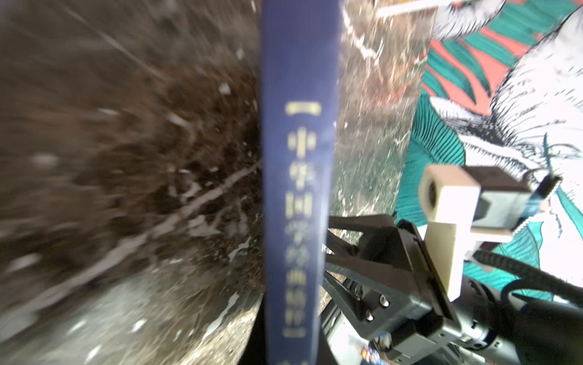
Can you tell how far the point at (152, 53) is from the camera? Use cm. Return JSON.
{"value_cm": 7.9}
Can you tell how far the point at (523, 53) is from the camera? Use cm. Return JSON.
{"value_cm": 48.3}
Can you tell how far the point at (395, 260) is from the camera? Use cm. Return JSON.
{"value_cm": 17.7}
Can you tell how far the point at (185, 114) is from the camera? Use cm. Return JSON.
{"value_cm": 9.4}
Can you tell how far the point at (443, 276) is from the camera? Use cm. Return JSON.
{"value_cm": 15.3}
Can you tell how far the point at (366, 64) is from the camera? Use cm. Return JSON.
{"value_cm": 23.9}
